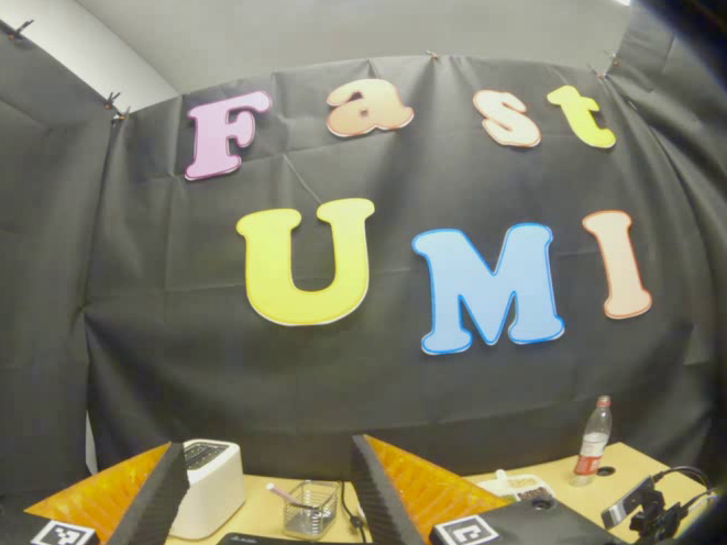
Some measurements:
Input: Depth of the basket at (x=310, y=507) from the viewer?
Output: In this image, the depth of the basket at (x=310, y=507) is roughly 18.8 in.
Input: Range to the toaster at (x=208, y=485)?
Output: The distance between the lens and the toaster at (x=208, y=485) is 17.4 in.
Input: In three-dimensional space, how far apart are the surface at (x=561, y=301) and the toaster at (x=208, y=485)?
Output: The actual distance between the surface at (x=561, y=301) and the toaster at (x=208, y=485) is close to 35.0 in.
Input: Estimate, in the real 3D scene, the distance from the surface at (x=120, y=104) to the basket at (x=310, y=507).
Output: distance from the surface at (x=120, y=104) to the basket at (x=310, y=507) is roughly 69.7 in
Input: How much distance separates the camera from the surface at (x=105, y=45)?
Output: Relative to the camera, the surface at (x=105, y=45) sits at a depth of 49.9 in.
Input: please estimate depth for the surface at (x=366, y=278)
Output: Looking through the camera, the surface at (x=366, y=278) is about 33.1 in away.
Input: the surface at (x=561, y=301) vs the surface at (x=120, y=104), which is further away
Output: Of the surface at (x=561, y=301) and the surface at (x=120, y=104), the one sitting further away is the surface at (x=120, y=104).
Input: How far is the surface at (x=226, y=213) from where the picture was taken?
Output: The surface at (x=226, y=213) appears at a camera distance of 35.7 in.
